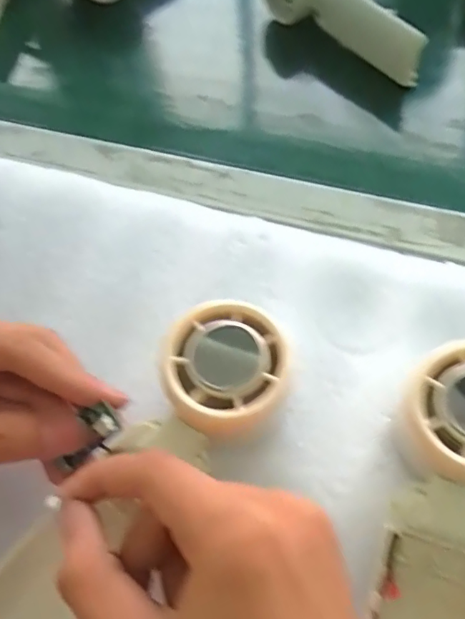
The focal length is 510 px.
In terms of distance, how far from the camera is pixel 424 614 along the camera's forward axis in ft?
0.640

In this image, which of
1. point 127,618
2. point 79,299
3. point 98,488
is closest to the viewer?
point 127,618

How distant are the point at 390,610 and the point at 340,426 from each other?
80 mm

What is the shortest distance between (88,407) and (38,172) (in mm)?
197

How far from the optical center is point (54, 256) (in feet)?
1.013

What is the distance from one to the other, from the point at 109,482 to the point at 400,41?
0.365 m

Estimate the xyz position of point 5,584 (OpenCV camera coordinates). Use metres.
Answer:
(-0.085, 0.104, 0.199)

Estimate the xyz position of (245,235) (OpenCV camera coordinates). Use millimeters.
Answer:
(8, -44, 303)

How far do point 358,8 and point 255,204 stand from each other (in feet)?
0.567

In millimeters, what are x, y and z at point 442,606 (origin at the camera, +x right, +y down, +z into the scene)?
(83, 117, 194)

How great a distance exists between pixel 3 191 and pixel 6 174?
0.014m

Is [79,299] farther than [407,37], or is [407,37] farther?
[407,37]

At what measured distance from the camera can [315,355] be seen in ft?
0.882

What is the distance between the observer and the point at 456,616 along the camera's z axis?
0.628 feet

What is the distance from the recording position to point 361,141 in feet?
2.066

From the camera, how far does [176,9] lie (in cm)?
56.9

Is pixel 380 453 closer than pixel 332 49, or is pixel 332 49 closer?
pixel 380 453

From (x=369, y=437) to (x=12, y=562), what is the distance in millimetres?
160

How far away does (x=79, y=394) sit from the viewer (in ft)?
0.689

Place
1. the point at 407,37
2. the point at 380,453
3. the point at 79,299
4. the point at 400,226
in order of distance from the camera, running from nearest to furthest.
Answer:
the point at 380,453 < the point at 79,299 < the point at 400,226 < the point at 407,37

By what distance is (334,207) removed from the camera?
1.120 ft

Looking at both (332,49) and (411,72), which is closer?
(411,72)

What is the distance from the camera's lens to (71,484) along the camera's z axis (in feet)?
0.628
